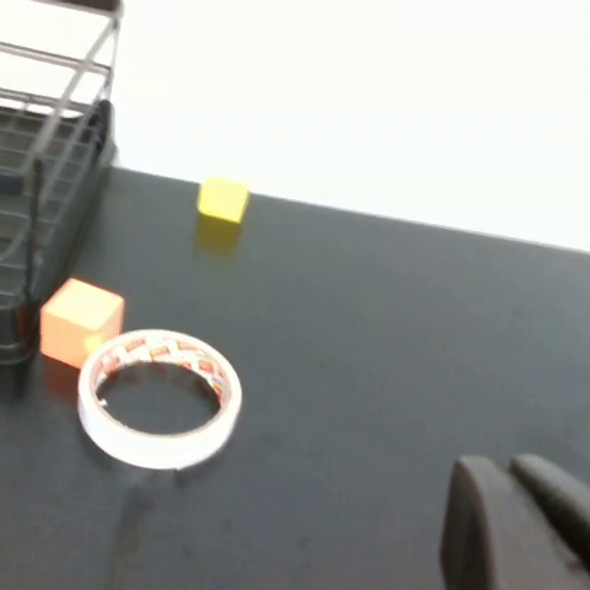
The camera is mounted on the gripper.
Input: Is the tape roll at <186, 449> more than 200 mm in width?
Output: no
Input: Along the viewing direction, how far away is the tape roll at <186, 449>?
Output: 415 mm
